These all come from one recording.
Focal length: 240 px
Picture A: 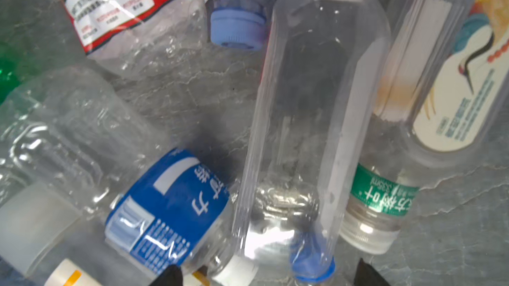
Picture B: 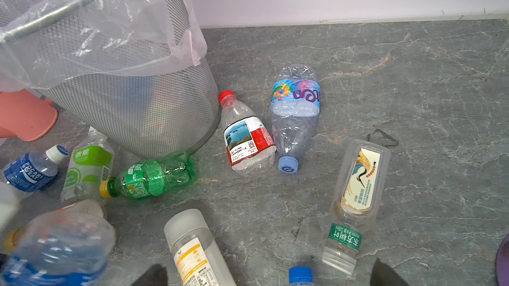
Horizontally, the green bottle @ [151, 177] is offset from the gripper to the left.
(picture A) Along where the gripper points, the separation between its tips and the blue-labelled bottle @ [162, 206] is 4 centimeters.
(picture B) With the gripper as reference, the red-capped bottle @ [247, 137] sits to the left.
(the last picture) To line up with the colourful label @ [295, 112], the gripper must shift right.
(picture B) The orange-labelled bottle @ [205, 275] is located 23 centimeters from the end effector's fingertips.
